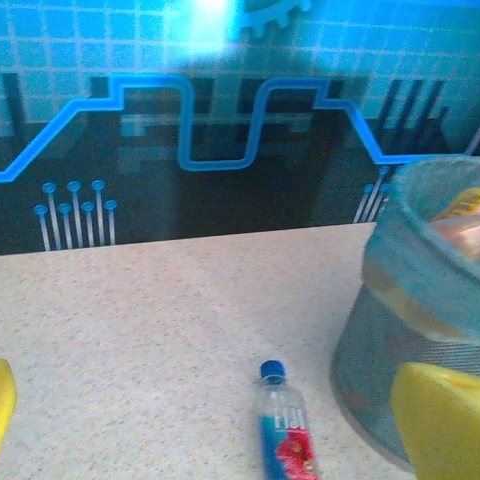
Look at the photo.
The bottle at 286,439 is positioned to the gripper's right.
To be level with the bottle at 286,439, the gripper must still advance 198 mm.
